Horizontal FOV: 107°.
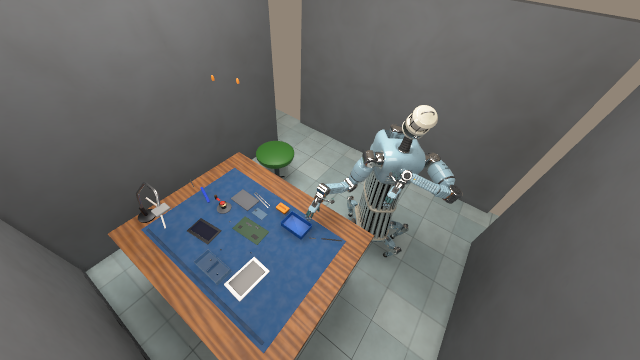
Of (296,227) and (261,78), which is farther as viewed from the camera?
(261,78)

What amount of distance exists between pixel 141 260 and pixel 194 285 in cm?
37.8

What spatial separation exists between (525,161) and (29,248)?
3.882 metres

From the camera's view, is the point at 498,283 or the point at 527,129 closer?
the point at 498,283

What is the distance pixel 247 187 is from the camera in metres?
1.848

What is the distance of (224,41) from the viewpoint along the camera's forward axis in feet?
6.842

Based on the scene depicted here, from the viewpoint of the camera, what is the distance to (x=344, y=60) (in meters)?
2.779

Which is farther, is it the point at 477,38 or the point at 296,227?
the point at 477,38

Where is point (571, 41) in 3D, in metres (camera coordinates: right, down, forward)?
(1.778, -0.979, 1.685)

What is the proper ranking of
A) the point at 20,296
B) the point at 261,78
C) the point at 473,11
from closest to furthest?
the point at 20,296 → the point at 473,11 → the point at 261,78

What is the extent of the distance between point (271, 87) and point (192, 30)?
1066 millimetres

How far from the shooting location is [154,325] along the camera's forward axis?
181.2cm

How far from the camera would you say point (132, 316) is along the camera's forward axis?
1.842m

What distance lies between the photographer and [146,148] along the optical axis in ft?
6.467

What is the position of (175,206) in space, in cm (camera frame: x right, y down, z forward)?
(-102.1, 18.7, 168.5)

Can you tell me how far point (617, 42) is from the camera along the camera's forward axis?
1571mm

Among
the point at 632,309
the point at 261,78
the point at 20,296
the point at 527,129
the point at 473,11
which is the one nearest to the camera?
the point at 632,309

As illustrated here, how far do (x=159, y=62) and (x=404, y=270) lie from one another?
105.14 inches

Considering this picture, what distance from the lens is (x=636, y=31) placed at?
1505mm

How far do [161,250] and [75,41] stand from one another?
130.1 cm

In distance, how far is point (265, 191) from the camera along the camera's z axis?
183.3 cm

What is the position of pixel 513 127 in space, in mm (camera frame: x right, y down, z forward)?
(1765, -479, 2174)

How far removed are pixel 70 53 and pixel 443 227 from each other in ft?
10.850
